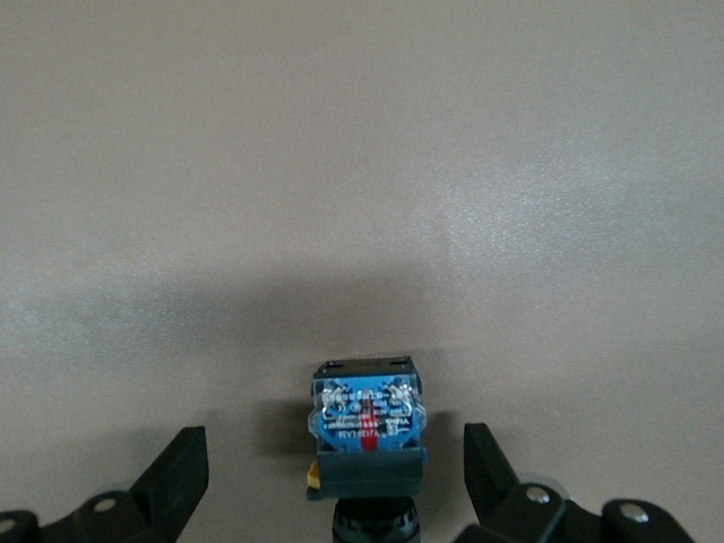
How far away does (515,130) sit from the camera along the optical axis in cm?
16.3

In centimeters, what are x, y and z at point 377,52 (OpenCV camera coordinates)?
(0.5, -8.4, 16.6)

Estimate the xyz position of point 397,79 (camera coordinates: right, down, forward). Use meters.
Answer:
(0.012, -0.074, 0.166)

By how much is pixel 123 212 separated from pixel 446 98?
133mm

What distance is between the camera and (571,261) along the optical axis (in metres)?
0.162

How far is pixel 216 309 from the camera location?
0.170m

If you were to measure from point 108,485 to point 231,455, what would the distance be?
0.163ft

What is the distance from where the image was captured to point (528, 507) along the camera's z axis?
0.328 feet

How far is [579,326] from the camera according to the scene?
16.2cm

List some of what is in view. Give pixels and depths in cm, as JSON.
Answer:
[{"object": "button", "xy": [368, 437], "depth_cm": 13.6}]

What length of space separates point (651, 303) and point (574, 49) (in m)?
0.099

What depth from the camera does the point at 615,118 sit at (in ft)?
0.529

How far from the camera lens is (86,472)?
0.568 ft

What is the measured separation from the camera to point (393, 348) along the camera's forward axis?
0.167m

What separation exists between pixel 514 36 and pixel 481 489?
0.158 m
